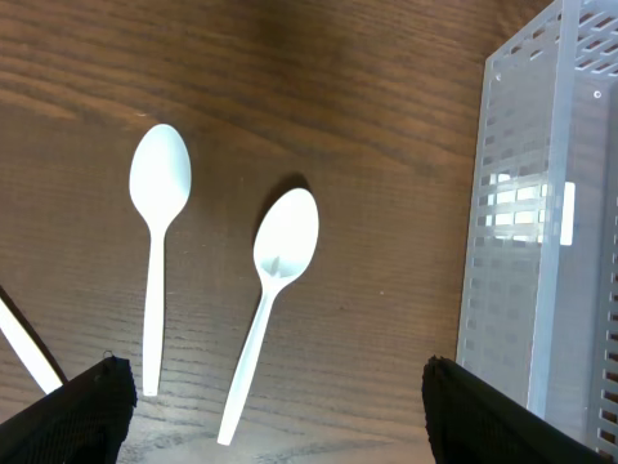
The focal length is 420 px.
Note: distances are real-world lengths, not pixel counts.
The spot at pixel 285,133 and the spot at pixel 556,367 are 25.6 centimeters apart.
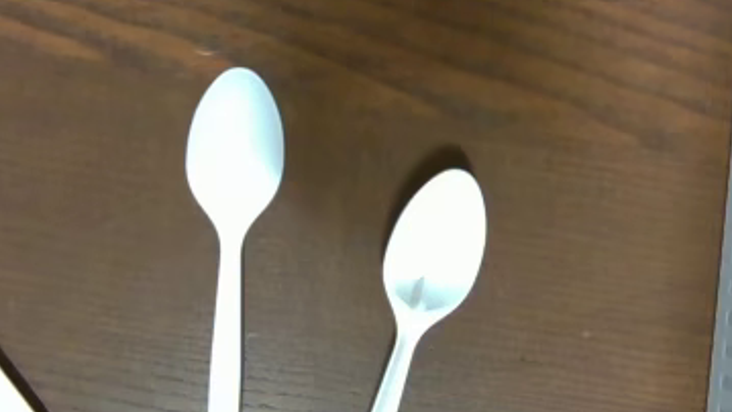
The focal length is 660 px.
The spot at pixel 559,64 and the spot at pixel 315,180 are 11.6 centimeters apart.
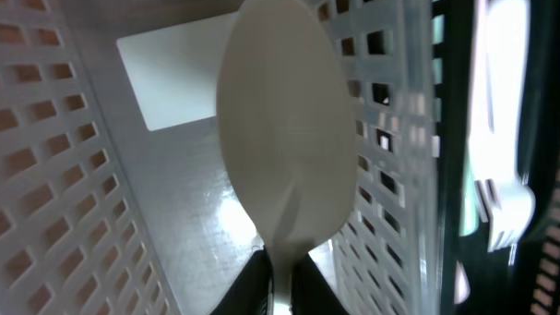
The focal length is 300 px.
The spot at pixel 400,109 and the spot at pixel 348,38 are 3.4 centimeters apart.
